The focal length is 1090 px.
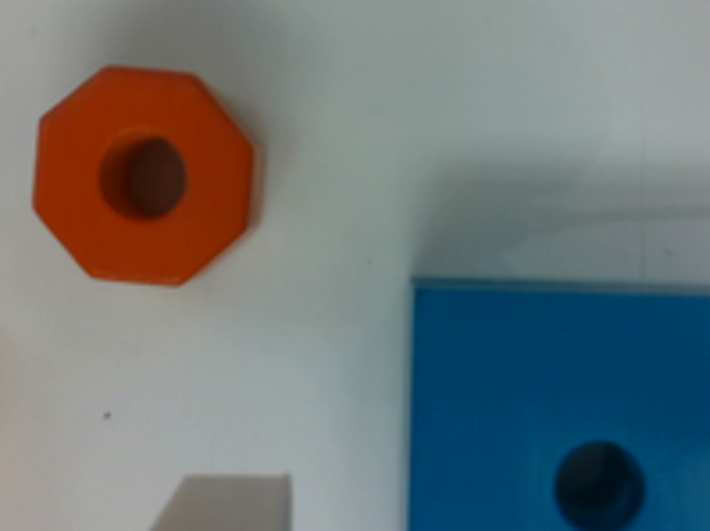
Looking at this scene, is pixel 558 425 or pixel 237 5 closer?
pixel 558 425

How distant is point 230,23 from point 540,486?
0.364 ft

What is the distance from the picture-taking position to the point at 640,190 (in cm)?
22.7

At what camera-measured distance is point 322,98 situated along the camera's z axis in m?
0.23

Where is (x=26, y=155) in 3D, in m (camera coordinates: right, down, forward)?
(-0.068, -0.023, 0.227)

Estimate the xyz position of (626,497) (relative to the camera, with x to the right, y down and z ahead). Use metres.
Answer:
(0.051, 0.043, 0.208)

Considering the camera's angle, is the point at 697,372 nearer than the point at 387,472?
Yes

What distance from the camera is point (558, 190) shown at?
8.94 inches

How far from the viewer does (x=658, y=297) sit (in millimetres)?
200

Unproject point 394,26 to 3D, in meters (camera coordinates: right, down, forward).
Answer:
(0.008, -0.050, 0.226)

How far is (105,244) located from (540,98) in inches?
3.68

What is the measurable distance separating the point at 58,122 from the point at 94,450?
2.83 inches

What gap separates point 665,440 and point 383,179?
7.5 centimetres

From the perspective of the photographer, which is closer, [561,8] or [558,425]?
[558,425]

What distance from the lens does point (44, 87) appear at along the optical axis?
0.743ft

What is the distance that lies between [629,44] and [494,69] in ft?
0.09

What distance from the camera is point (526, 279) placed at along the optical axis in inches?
8.95

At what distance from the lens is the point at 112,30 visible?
226 mm

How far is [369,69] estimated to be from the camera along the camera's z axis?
22.6 centimetres

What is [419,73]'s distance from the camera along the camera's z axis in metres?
0.23

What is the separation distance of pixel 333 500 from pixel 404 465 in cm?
1.7
